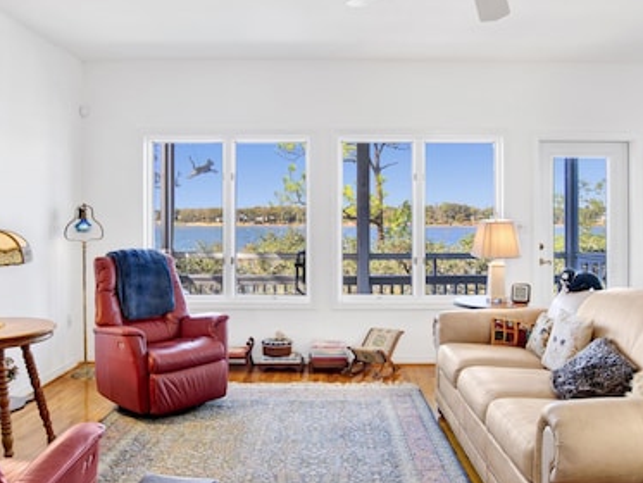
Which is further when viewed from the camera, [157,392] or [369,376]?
[369,376]

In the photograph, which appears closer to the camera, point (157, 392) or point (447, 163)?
point (157, 392)

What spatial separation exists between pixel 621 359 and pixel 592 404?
2.64 ft

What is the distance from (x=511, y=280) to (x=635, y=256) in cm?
113

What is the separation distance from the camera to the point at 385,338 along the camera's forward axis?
5171mm

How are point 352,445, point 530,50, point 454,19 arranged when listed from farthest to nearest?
point 530,50, point 454,19, point 352,445

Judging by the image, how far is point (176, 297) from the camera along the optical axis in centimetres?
458

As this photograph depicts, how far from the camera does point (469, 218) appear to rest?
5608 mm

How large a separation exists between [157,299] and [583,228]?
380cm

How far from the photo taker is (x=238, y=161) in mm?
5645

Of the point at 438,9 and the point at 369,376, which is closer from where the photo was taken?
the point at 438,9

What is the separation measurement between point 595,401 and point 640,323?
3.23 feet

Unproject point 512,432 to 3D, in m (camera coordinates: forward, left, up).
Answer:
(2.40, -0.74, -0.74)

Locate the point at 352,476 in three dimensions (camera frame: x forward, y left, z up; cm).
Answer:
(308, -15, -116)

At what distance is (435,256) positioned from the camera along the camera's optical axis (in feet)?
18.5

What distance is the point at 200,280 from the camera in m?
5.70

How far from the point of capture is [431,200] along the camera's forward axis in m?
5.60

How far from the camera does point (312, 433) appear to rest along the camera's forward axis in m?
3.69

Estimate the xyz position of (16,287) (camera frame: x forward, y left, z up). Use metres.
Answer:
(4.40, 2.16, -0.32)

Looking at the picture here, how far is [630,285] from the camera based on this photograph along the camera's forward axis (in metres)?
5.51

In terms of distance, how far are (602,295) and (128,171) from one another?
13.1 feet

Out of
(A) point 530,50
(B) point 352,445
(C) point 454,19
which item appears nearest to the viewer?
(B) point 352,445

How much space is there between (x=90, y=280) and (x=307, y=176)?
83.3 inches
